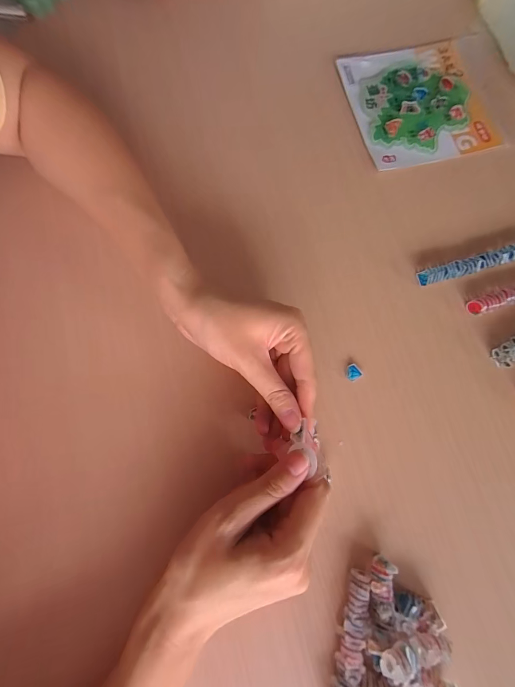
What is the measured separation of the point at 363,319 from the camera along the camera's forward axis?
273 millimetres

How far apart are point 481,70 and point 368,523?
1.468 ft

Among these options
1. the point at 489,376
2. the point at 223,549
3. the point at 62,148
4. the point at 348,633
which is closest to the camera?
the point at 223,549

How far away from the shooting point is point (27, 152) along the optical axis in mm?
242

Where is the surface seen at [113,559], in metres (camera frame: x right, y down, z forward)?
(-0.106, 0.158, 0.228)

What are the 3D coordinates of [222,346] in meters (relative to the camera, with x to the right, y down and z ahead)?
(-0.023, 0.002, 0.205)

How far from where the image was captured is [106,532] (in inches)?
9.29

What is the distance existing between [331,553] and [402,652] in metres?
0.066

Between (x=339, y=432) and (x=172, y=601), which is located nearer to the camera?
(x=172, y=601)

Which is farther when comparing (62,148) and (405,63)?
(405,63)

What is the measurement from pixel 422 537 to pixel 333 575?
76mm

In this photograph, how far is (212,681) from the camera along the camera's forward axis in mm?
218

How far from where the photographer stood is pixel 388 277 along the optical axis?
0.282 m

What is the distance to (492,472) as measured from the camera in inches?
10.08

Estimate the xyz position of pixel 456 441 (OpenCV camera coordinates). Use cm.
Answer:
(16.4, 8.0, 26.1)

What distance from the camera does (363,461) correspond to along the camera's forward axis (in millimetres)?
252

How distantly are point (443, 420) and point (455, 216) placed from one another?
0.189 meters

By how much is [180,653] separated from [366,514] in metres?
0.151

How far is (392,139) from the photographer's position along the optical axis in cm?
30.5

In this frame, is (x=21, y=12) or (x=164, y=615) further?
(x=21, y=12)

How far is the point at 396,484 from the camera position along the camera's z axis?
0.824ft

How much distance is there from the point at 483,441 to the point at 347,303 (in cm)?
15.7

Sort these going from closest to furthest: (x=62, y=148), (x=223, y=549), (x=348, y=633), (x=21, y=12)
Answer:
1. (x=223, y=549)
2. (x=348, y=633)
3. (x=62, y=148)
4. (x=21, y=12)
